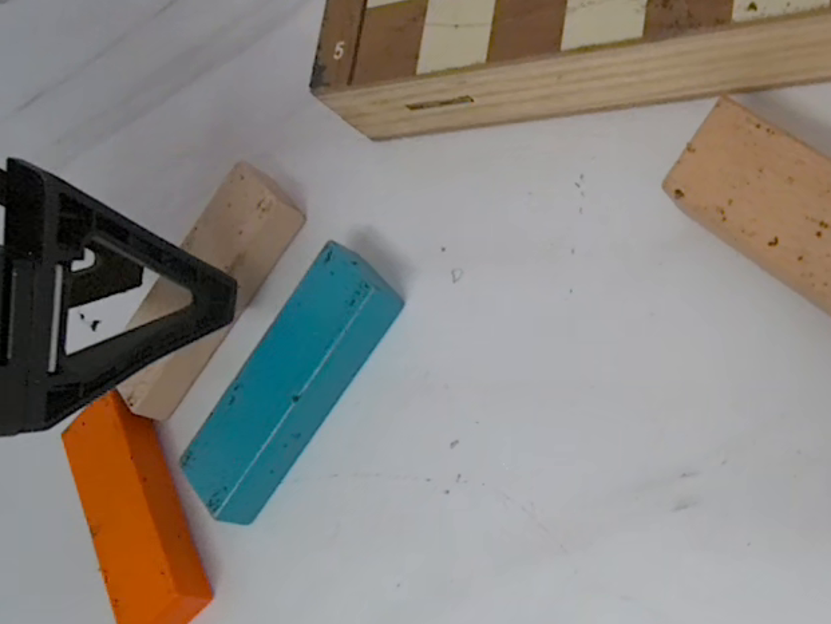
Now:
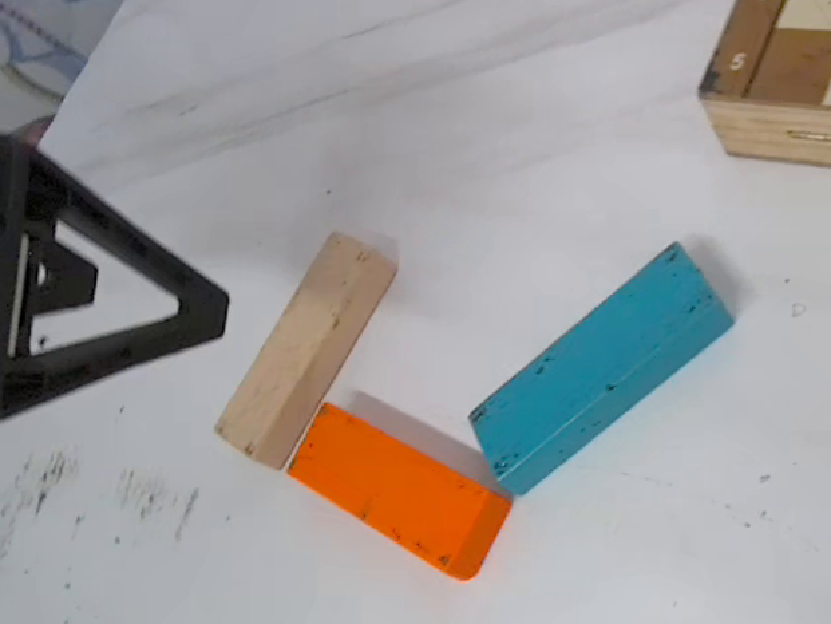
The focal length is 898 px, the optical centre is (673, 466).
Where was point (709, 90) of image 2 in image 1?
[319, 85]
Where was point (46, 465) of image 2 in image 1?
out of view
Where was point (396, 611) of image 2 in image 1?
out of view
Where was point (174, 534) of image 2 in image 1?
out of view
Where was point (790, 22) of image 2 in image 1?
out of view
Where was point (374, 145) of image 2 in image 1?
hidden
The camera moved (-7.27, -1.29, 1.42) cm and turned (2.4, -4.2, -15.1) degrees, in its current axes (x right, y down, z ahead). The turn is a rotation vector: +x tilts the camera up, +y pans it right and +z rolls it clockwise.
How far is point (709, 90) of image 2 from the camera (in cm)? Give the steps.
Match in image 1: (319, 85)
Lens distortion: small, but non-square pixels can throw off triangulation
Depth by eye ≈ 28.7 cm
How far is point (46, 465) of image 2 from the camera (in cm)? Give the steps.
Match in image 1: out of view, so can't triangulate
Depth by eye ≈ 41.4 cm
